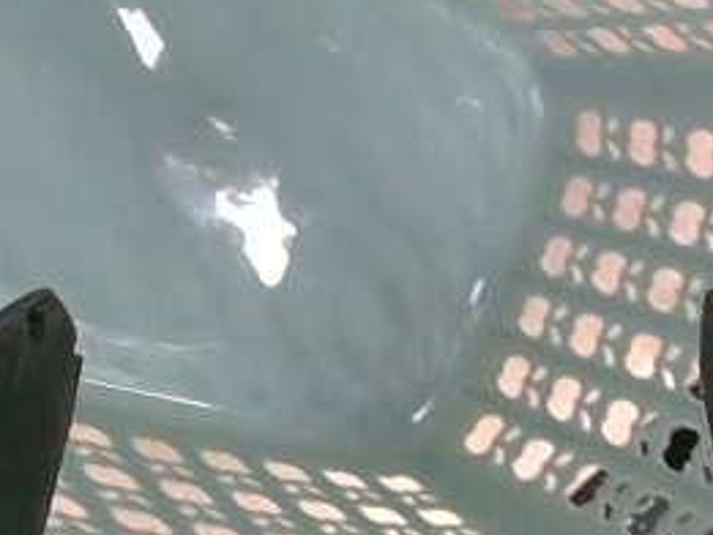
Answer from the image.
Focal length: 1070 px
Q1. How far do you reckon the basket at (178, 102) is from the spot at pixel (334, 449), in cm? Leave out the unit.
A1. 13.0

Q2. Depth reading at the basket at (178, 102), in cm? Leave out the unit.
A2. 31.3

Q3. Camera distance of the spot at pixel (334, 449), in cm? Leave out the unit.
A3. 36.6

